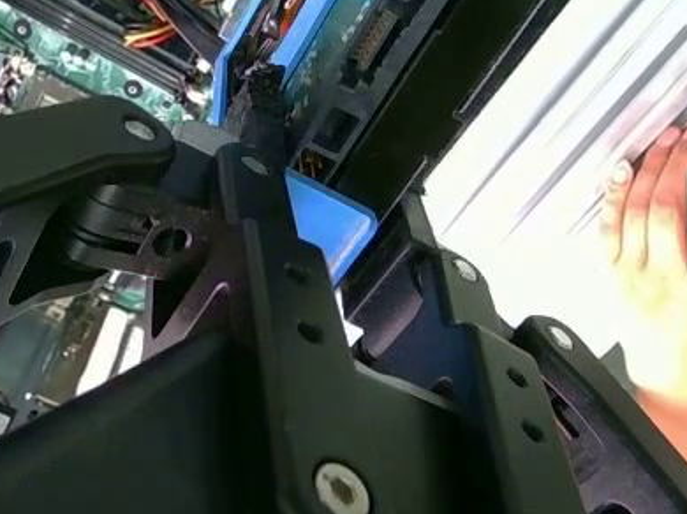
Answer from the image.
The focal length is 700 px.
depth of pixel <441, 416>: 9.2cm
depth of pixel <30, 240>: 9.1cm
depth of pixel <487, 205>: 49.9cm
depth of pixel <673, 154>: 45.9cm
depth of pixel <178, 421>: 7.1cm
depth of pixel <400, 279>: 13.3cm
